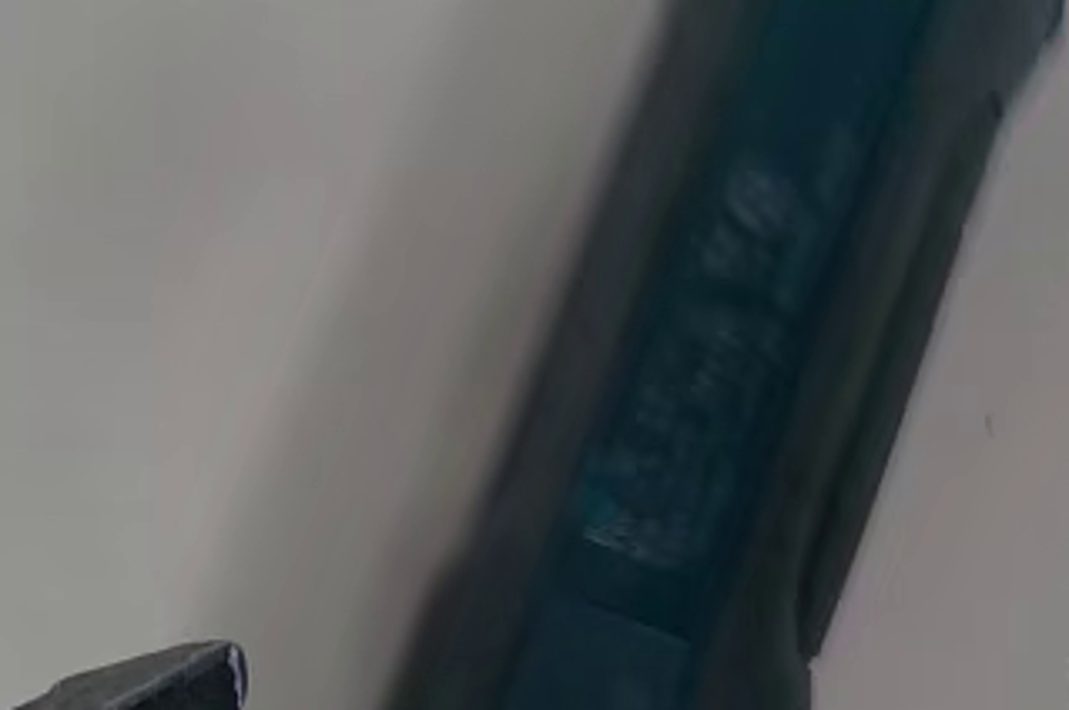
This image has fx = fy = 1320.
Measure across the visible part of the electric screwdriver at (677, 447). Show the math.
Real span ≈ 2.9 cm
Edges: (526, 394), (867, 514)
Apparent span = √((867 - 526)² + (514 - 394)²) = 361 px
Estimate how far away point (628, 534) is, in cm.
9.7
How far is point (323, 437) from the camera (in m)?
0.12
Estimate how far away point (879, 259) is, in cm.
10.0
